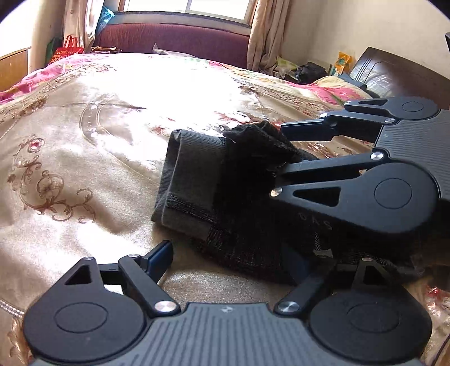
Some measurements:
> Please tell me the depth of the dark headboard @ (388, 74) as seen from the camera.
It's about 92.2 cm away.
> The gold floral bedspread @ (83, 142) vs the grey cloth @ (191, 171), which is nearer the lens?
The grey cloth is nearer.
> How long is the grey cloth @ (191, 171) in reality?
8.2 cm.
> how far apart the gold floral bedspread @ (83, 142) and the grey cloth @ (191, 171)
roughly 16.6 cm
